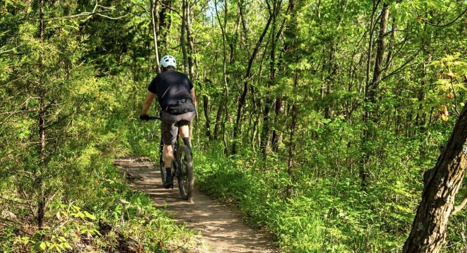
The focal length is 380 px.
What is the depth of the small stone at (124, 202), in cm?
537.1
